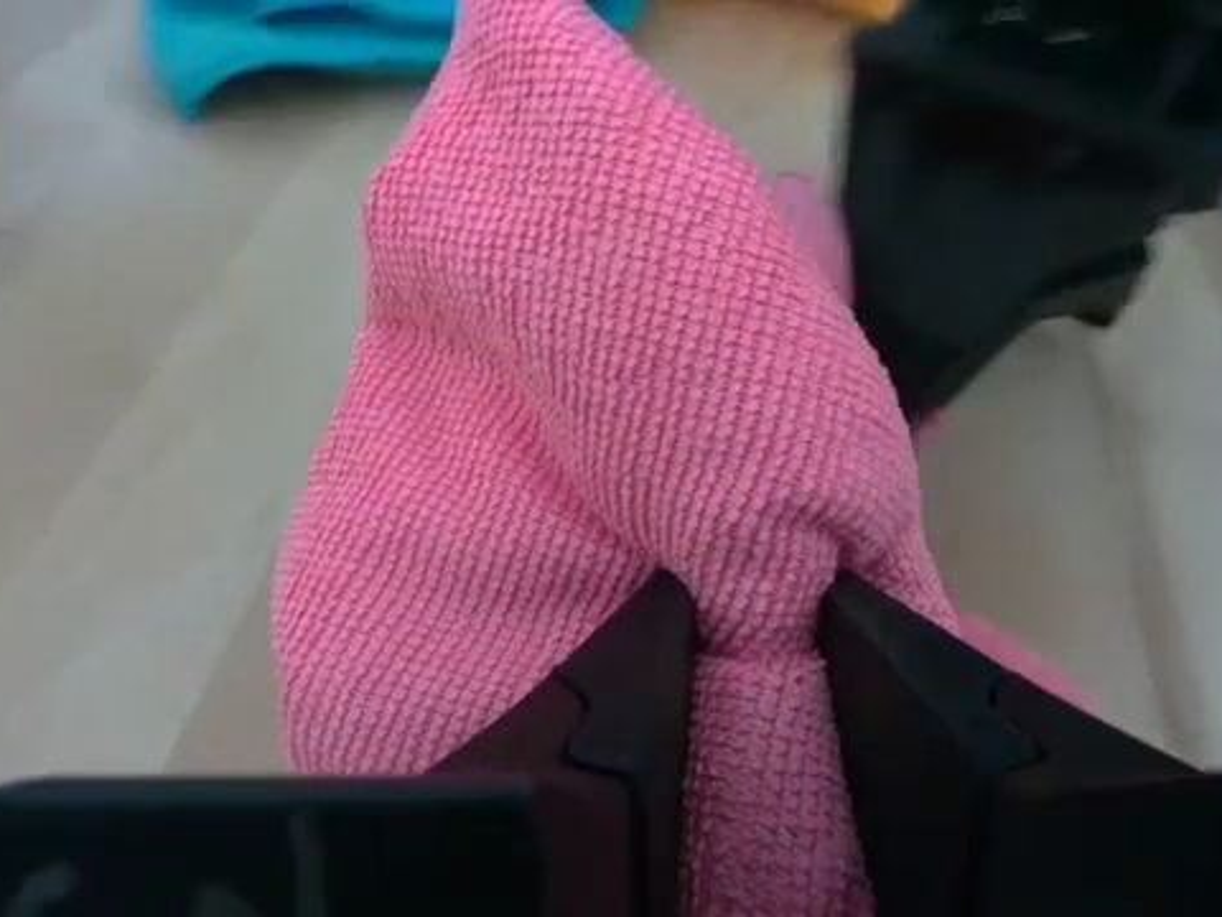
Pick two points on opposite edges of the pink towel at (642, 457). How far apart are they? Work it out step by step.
Real size ≈ 8.5 cm
Endpoints: (353, 367), (921, 545)
Size in pixels = √((921 - 353)² + (545 - 367)²) = 595 px
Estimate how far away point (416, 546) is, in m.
0.109
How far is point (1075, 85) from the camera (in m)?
0.126
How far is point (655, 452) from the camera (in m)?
0.097
